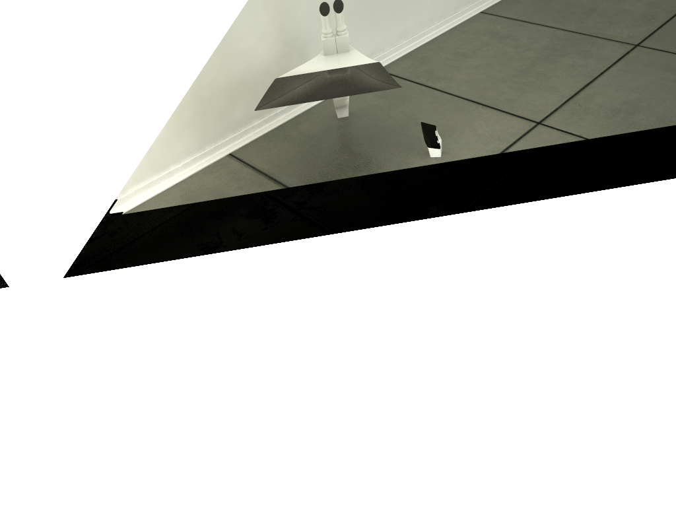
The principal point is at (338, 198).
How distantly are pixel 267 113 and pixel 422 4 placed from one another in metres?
0.73

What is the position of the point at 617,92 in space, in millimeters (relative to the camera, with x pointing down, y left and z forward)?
(-304, -799, 1665)

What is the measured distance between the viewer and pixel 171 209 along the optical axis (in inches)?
63.8

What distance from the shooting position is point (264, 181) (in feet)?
4.99

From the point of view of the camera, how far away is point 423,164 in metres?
1.50

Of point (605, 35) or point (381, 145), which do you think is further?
point (605, 35)

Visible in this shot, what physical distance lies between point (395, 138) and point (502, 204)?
13.3 inches

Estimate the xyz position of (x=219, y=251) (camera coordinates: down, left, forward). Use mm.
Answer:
(134, 301, 1480)

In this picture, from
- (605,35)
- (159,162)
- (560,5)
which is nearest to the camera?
(159,162)

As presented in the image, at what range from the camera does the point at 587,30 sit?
201cm

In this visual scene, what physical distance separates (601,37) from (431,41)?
0.57 m

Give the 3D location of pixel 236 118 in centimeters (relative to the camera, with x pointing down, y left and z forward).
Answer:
(-23, 29, 166)

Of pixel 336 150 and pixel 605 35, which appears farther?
pixel 605 35

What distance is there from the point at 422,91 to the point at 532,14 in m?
0.68

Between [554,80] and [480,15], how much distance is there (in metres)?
0.58

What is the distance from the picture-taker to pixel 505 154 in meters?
1.66

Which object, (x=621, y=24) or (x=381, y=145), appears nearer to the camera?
(x=381, y=145)

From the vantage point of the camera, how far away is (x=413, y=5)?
2006 millimetres

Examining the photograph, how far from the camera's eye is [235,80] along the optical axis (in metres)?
1.61

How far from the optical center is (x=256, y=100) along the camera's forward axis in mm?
1684

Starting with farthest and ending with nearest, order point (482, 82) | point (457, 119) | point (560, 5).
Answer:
point (560, 5) > point (482, 82) > point (457, 119)

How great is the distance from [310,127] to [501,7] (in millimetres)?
1044

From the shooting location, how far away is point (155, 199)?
59.7 inches
